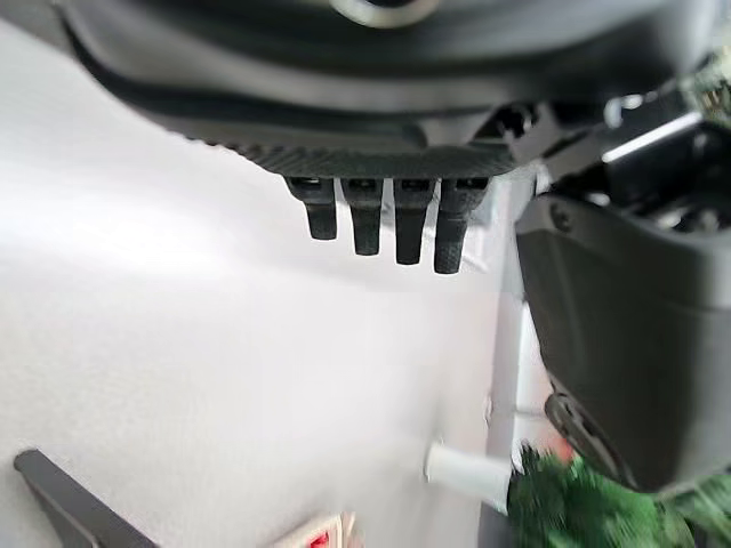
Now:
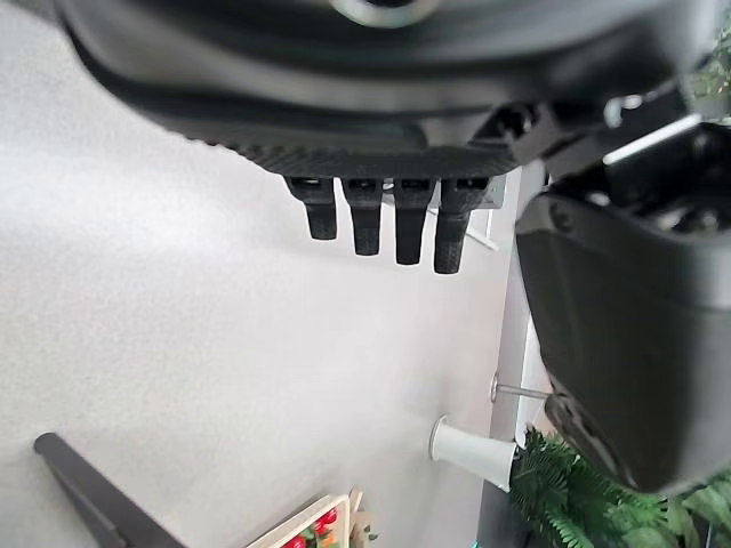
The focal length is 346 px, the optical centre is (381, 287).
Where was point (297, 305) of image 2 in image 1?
[289, 322]
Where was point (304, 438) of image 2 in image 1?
[294, 460]
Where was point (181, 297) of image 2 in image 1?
[171, 313]
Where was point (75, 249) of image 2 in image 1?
[66, 264]
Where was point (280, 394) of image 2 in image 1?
[270, 413]
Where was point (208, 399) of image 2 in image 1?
[196, 417]
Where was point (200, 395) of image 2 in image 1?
[187, 414]
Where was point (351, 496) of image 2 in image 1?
[343, 519]
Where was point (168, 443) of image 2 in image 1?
[153, 464]
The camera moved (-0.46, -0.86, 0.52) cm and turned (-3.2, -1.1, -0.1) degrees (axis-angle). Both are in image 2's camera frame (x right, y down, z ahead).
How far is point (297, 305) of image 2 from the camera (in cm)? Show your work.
Match in image 1: (289, 322)
Lens distortion: small
Without the rotation = (289, 322) rotated by (3.2, 1.1, 0.1) degrees = (296, 302)
Disparity in y = 302 − 305 = -3 px, too small to triangulate
Estimated depth ≈ 99.4 cm
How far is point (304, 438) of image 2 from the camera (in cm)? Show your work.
Match in image 1: (294, 460)
Lens distortion: small
Without the rotation = (294, 460) rotated by (3.2, 1.1, 0.1) degrees = (303, 436)
Disparity in y = 436 − 438 = -2 px, too small to triangulate
Estimated depth ≈ 107.8 cm
